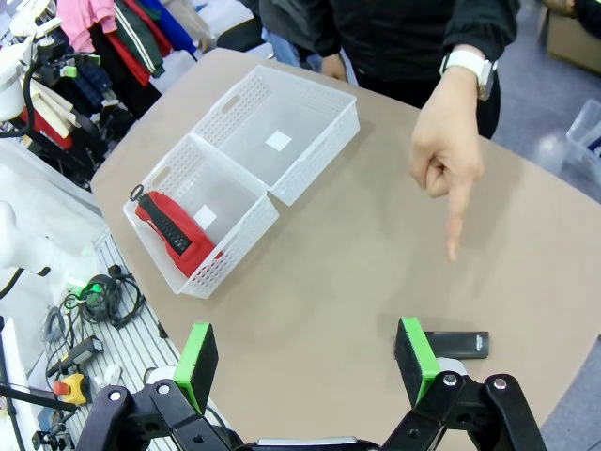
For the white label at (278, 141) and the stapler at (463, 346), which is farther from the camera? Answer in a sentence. When the white label at (278, 141) and the stapler at (463, 346) are compared by camera distance, the farther is the white label.
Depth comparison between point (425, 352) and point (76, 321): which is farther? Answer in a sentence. Depth comparison of point (425, 352) and point (76, 321): the farther is point (76, 321).
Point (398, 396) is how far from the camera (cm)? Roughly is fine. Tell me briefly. Measured from the camera, point (398, 396) is 38 centimeters away.
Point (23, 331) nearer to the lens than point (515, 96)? Yes.
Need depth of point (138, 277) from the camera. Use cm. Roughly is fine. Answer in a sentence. From the look of it, point (138, 277) is 65 centimeters from the camera.
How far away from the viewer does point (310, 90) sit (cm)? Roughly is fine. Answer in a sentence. In this image, the depth of point (310, 90) is roughly 61 centimeters.
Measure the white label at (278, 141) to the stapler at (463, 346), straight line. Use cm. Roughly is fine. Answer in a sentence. The white label at (278, 141) and the stapler at (463, 346) sit about 49 centimeters from each other.
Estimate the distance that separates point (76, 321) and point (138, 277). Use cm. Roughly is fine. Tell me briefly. As the crow flies, point (76, 321) to point (138, 277) is 43 centimeters.
